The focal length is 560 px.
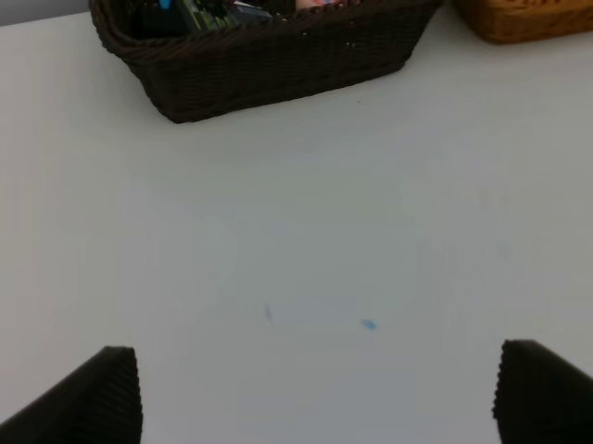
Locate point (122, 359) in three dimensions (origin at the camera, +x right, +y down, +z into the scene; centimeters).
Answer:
(-3.3, 2.7, 10.8)

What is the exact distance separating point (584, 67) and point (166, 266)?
428mm

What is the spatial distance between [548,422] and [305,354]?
296 millimetres

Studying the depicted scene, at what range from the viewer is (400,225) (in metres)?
0.442

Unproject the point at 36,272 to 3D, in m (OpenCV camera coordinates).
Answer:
(-0.191, 0.038, 0.420)

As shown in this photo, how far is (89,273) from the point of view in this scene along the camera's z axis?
41.9 cm

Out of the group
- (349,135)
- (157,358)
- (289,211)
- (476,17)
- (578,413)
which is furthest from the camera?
(476,17)

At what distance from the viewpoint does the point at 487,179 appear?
1.529 feet

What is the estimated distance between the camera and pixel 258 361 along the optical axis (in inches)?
15.07

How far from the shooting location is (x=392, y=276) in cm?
41.8

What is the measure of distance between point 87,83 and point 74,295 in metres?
0.218

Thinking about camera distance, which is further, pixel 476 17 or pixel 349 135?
pixel 476 17

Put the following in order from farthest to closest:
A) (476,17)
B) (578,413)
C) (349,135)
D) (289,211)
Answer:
(476,17) > (349,135) > (289,211) > (578,413)

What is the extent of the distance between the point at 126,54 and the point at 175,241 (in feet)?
0.464

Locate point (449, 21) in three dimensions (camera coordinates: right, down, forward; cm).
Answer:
(15.6, -20.2, 57.6)

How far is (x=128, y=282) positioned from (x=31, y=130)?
0.596 ft

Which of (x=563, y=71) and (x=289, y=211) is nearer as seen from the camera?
(x=289, y=211)

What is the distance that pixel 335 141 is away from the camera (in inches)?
19.25

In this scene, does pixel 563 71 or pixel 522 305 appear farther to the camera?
pixel 563 71

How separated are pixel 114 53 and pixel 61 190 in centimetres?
12.3

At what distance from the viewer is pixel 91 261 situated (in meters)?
0.424

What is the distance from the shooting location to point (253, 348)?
0.388 meters

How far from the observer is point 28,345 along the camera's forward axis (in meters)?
0.389
